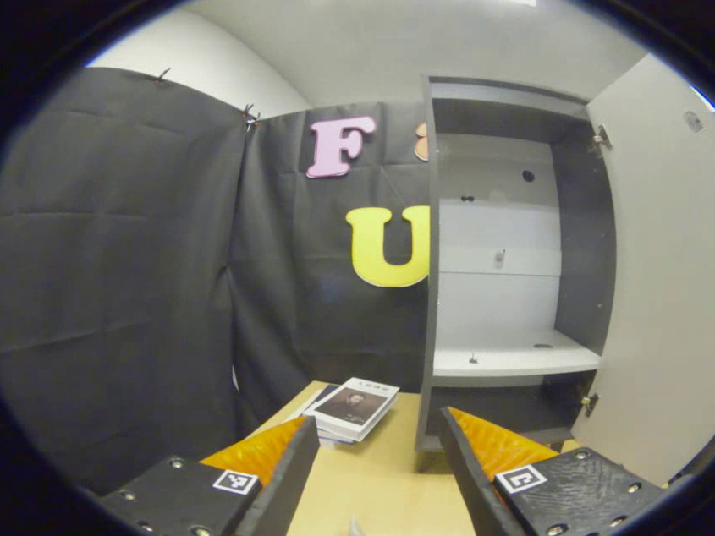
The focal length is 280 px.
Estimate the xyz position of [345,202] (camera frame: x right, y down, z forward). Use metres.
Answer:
(-0.049, -0.294, 1.039)

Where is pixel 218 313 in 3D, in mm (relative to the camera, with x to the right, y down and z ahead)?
(-571, 199, 990)

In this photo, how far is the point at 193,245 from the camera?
0.937 m

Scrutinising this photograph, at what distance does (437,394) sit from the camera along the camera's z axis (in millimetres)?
644

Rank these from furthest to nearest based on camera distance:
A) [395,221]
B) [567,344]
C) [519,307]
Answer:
[395,221]
[519,307]
[567,344]

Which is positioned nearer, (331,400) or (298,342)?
(331,400)

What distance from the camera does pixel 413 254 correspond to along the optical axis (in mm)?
941

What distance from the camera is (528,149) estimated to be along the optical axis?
640 mm

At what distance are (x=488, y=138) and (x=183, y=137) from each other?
3.986ft

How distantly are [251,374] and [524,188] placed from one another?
4.354ft

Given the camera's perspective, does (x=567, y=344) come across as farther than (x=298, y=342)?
No

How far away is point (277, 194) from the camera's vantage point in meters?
1.114

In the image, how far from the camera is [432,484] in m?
0.407

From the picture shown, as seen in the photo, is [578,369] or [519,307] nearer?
[578,369]

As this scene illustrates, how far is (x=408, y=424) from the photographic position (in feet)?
2.249

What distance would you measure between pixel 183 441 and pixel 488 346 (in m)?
1.152

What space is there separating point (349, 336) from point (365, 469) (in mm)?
562

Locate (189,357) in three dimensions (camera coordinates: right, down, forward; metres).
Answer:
(-0.647, 0.368, 0.835)

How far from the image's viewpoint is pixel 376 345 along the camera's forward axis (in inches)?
37.59

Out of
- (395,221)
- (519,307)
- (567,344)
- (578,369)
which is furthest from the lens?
(395,221)

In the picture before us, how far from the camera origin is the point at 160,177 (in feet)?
2.659

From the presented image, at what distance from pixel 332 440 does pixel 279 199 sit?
3.396 ft

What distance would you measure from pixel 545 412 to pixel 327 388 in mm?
667
